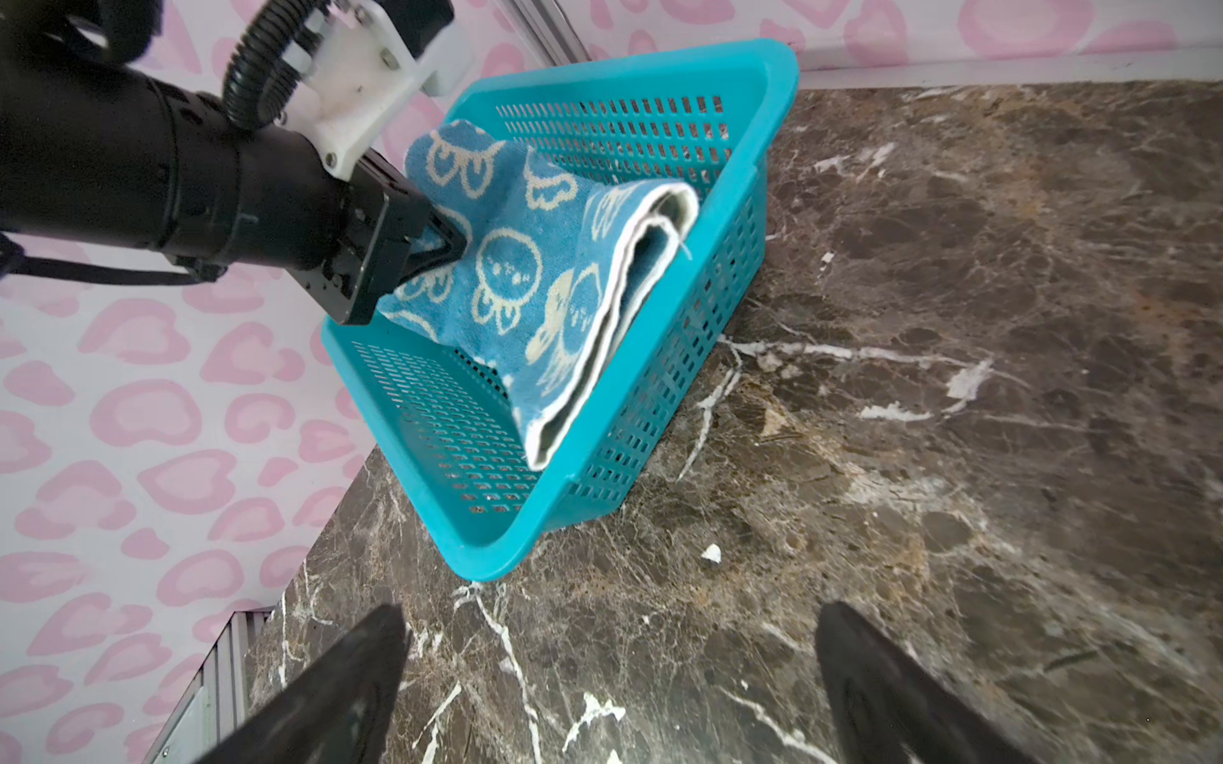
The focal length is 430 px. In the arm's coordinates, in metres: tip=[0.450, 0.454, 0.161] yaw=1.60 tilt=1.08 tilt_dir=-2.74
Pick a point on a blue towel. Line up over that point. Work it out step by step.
Blue towel: at (530, 265)
Going straight down, the gripper lands at: (779, 627)
Error right in the image ≈ -0.096 m
Error up in the image ≈ 0.195 m
Image right, in the arm's axes = (cos(yaw), sin(yaw)) = (cos(1.60), sin(1.60)) = (-0.029, 1.000)
Image up, in the arm's axes = (-sin(yaw), cos(yaw)) = (-1.000, -0.029)
Move = error right * image right + error up * image up = -0.096 * (-0.029, 1.000) + 0.195 * (-1.000, -0.029) = (-0.192, -0.102) m
Goal = tip + move = (0.450, 0.454) + (-0.192, -0.102) = (0.258, 0.352) m
Length of the move = sqrt((-0.192)^2 + (-0.102)^2) = 0.217 m
Already lined up (within 0.02 m)? 0.217 >= 0.02, so no
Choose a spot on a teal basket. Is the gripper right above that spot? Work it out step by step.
Teal basket: at (762, 65)
Going straight down, the gripper lands at: (779, 627)
Error right in the image ≈ 0.061 m, ignoring height (the point only appears left of the landing spot because of the viewpoint)
Error up in the image ≈ 0.204 m
Image right, in the arm's axes = (cos(yaw), sin(yaw)) = (cos(1.60), sin(1.60)) = (-0.029, 1.000)
Image up, in the arm's axes = (-sin(yaw), cos(yaw)) = (-1.000, -0.029)
Move = error right * image right + error up * image up = 0.061 * (-0.029, 1.000) + 0.204 * (-1.000, -0.029) = (-0.206, 0.055) m
Goal = tip + move = (0.450, 0.454) + (-0.206, 0.055) = (0.244, 0.509) m
Length of the move = sqrt((-0.206)^2 + 0.055^2) = 0.213 m
Lined up (within 0.02 m)? 0.213 >= 0.02, so no
